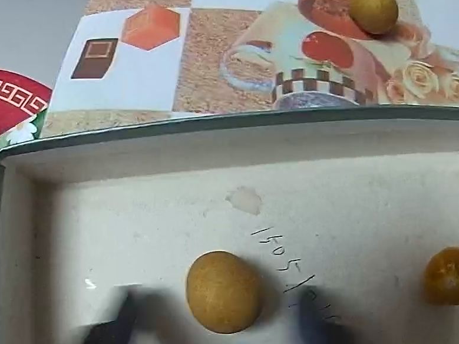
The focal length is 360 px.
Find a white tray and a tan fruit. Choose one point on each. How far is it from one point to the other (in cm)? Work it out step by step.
White tray: pixel (361, 194), depth: about 13.9 cm
Tan fruit: pixel (224, 287), depth: about 11.1 cm
Offset across the image: about 6.4 cm
Depth offset = 13.9 - 11.1 = 2.8 cm
Distance = sqrt(offset across the image^2 + depth offset^2) = sqrt(6.4^2 + 2.8^2) = 7.0 cm
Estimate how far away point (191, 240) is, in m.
0.14
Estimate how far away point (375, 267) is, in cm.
13.1
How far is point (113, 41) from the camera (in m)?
0.17
